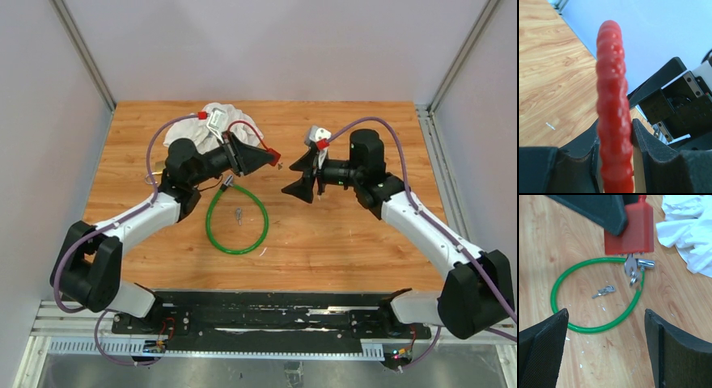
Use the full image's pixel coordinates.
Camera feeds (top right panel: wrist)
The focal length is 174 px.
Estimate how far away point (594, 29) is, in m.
0.767
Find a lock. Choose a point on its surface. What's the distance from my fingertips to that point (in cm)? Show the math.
Where the fingertips would meet: pixel (620, 120), depth ~ 14.9 cm
Lock: pixel (612, 101), depth ~ 9.6 cm
Forward = object depth - fingertip depth = 9.6 - 14.9 = -5.3 cm
Right of the fingertips ~ -0.4 cm
Down from the fingertips ~ -1.7 cm
Straight-line distance = sqrt(forward**2 + right**2 + down**2) = sqrt((-5.3)**2 + (-0.4)**2 + (-1.7)**2) = 5.6 cm
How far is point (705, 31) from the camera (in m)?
0.630
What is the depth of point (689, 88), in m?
0.222
